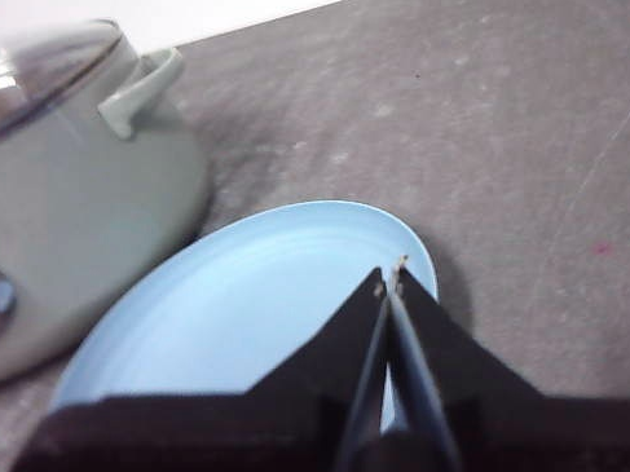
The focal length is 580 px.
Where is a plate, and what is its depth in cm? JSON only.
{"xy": [225, 311], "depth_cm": 33.0}
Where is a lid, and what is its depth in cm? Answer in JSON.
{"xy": [14, 74], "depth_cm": 43.7}
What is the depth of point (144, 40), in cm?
87.4
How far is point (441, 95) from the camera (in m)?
0.466
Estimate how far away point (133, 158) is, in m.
0.348
